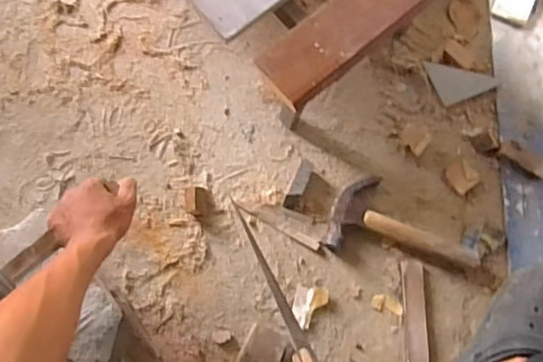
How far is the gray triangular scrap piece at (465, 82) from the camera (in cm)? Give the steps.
Edge pixels: (424, 69), (497, 86)
Real size: about 12.4 cm
Size in the image = sqrt((497 - 424)^2 + (86 - 69)^2) = 75 px
Focal length: about 520 px
Distance = focal length * real size / size in the image = 520 * 12.4 / 75 = 86.0 cm
